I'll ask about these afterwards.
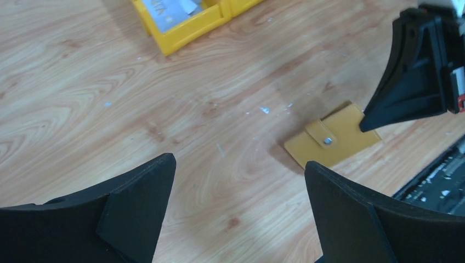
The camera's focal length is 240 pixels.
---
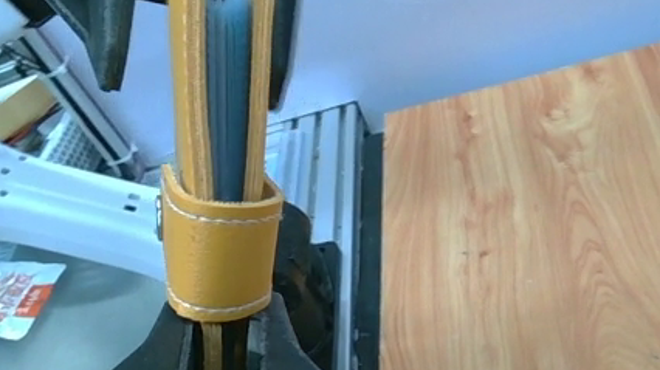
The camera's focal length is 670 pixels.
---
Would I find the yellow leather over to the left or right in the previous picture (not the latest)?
right

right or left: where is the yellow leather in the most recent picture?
left

